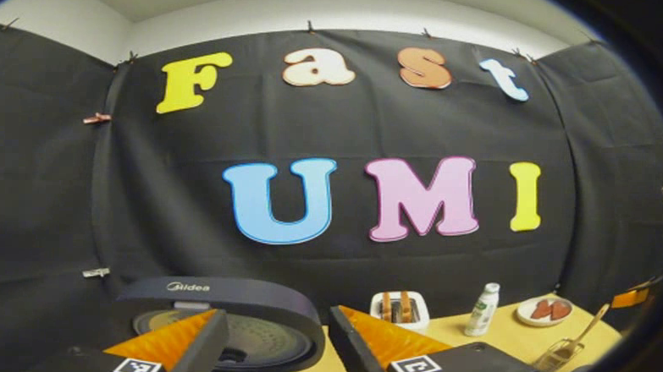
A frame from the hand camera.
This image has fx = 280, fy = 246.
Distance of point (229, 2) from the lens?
91.3 cm

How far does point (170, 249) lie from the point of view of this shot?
74.1 cm

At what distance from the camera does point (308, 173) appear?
80.6 cm

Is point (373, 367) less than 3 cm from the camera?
no

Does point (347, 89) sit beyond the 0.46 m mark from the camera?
yes

